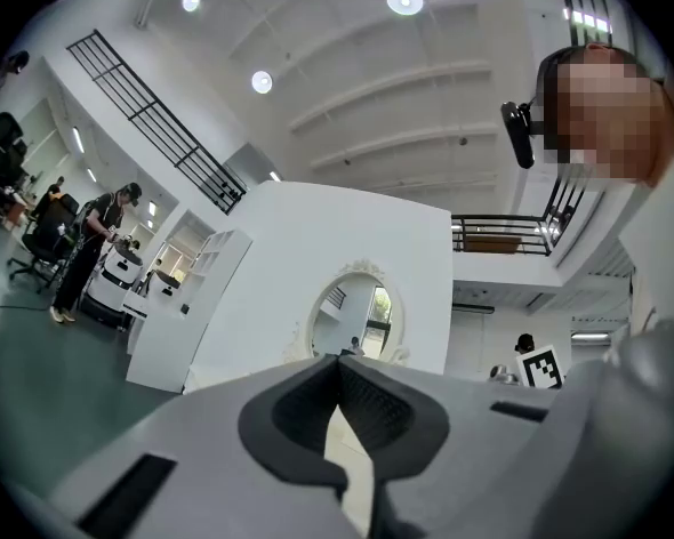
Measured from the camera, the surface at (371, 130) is 13.1 feet away.
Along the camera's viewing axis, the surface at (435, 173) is 14.3 feet out.
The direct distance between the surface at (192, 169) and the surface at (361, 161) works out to 15.2 feet.
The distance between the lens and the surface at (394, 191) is 17.4 feet.
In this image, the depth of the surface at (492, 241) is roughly 7.1 feet.
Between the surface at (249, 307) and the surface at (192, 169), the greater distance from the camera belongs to the surface at (192, 169).
